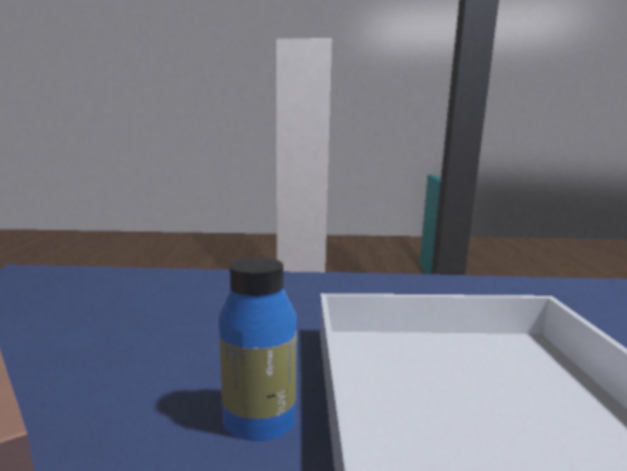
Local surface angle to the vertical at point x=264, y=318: 25 deg
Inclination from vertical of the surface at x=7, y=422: 90 deg
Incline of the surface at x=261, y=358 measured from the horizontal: 90 deg
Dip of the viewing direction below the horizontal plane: 13 deg
